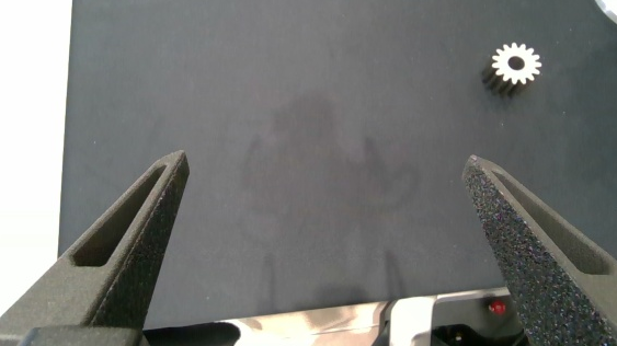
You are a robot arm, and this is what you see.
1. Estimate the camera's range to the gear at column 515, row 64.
33.8 centimetres.
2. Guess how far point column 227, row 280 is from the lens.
32.1 centimetres.
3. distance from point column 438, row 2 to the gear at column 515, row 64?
10.4 centimetres.
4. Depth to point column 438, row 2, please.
37.8 centimetres.
